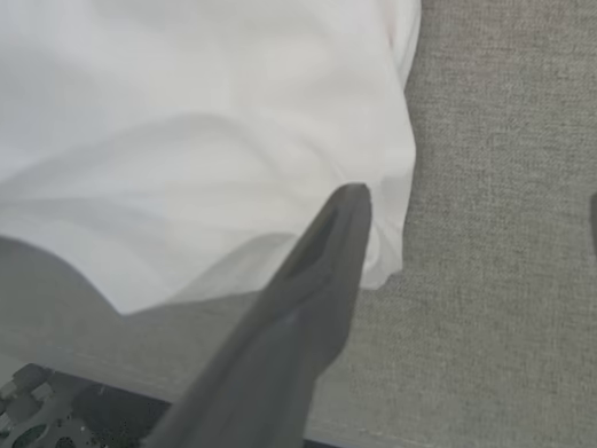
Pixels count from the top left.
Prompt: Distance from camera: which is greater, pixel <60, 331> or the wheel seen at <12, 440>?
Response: the wheel seen at <12, 440>

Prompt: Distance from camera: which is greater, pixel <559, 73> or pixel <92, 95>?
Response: pixel <92, 95>

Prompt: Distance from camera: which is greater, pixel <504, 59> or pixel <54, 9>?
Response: pixel <54, 9>

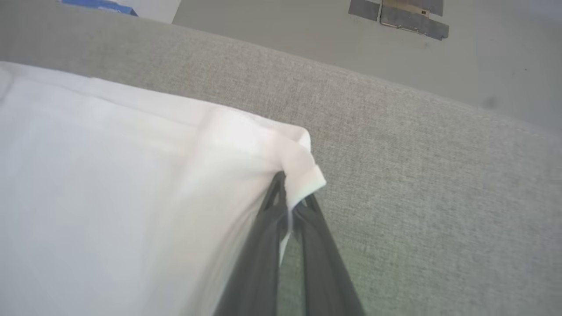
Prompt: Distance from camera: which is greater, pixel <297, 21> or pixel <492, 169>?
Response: pixel <297, 21>

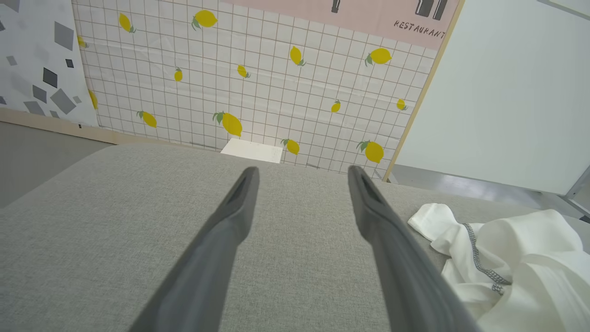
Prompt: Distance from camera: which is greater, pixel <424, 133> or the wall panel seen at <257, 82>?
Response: pixel <424, 133>

